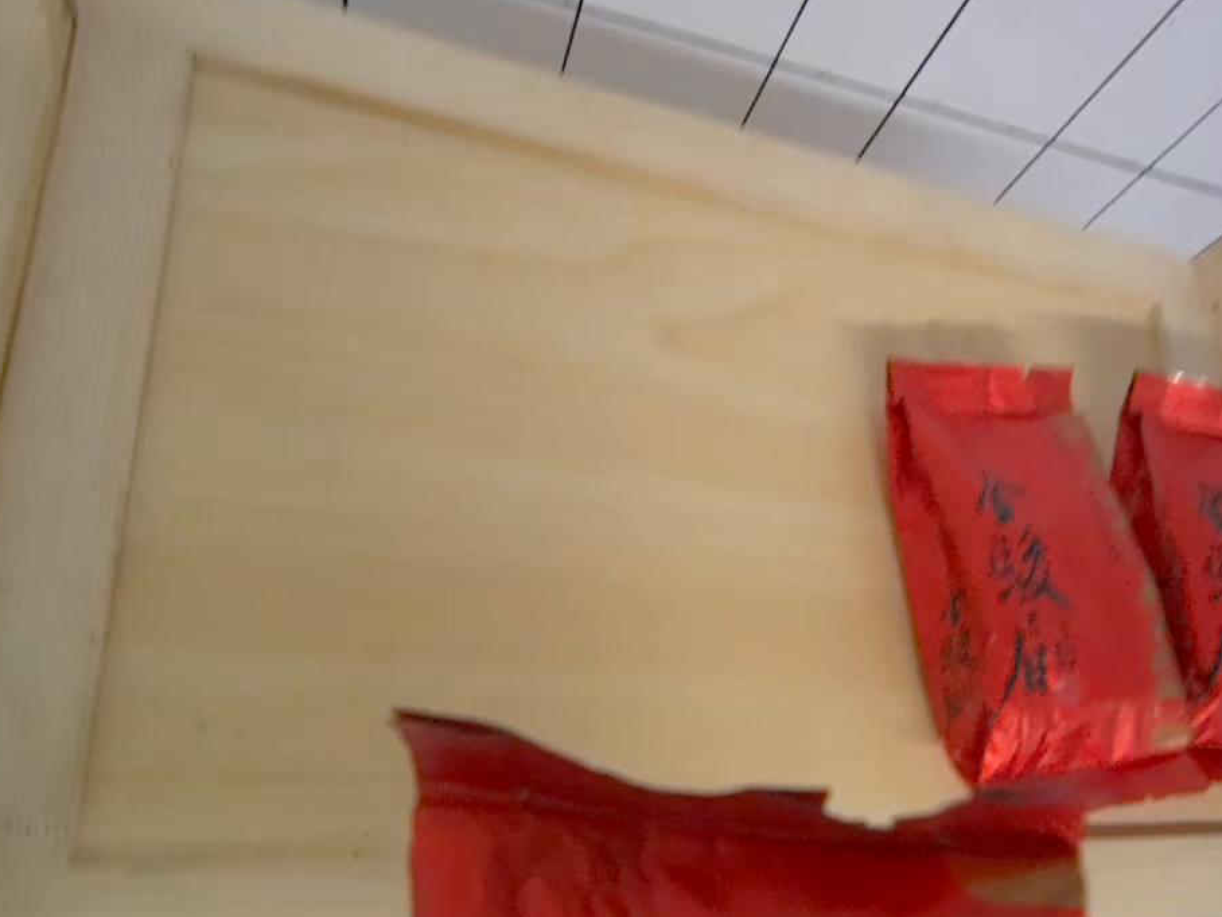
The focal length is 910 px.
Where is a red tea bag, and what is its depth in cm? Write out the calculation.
Position in the image: (1047, 664)
Edge pixels: (984, 366), (1072, 772)
Span in the image = sqrt((1072 - 984)**2 + (772 - 366)**2) = 415 px
True span ~ 9.0 cm
Depth = focal length * true span / span in the image = 910 * 9.0 / 415 = 19.7 cm
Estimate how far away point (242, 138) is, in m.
0.176
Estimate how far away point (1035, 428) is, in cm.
21.6
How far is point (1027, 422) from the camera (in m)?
0.218
